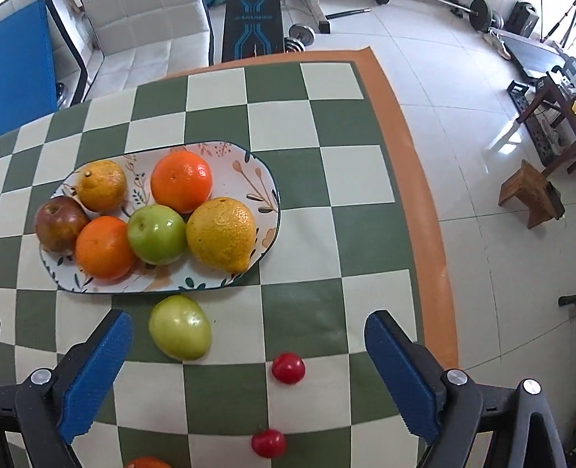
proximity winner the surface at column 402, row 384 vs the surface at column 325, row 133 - the surface at column 402, row 384
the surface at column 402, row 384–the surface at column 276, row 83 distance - 0.381 m
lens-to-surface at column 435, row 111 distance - 1.299 m
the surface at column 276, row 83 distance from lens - 0.368 m
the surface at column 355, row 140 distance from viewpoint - 0.344 m
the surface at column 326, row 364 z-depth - 0.267 m
